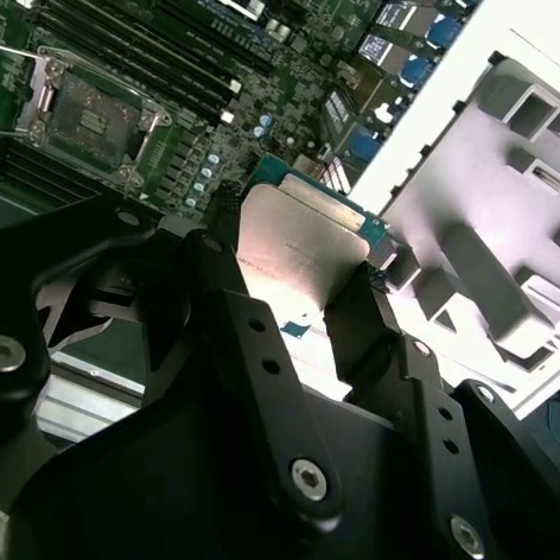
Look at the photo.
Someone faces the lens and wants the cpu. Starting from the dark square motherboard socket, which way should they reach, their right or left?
left
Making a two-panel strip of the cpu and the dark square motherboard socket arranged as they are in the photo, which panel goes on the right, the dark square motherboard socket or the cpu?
the cpu
